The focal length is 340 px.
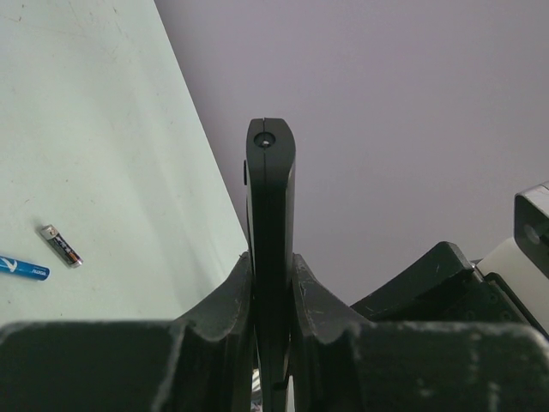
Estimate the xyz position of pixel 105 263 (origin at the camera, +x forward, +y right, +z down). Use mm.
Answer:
(331, -171, 54)

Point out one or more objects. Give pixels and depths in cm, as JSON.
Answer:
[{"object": "remote control", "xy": [270, 189], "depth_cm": 8.2}]

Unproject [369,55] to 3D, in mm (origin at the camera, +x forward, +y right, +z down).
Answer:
(669, 184, -308)

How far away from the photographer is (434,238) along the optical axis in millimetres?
748

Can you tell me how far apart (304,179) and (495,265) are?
58.4cm

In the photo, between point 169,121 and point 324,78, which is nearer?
point 169,121

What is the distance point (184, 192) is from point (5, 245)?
0.296m

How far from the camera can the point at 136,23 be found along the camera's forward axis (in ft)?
1.773

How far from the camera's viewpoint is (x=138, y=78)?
49.5 cm

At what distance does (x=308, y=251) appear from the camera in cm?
80.0

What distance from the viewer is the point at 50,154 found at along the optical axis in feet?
0.998

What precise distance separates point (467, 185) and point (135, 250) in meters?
0.659

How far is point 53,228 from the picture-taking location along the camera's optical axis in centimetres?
27.5

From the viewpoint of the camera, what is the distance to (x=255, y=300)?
104 mm

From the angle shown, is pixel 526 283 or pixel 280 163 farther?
pixel 526 283

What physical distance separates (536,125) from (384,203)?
326 mm

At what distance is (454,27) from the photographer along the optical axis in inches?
24.93
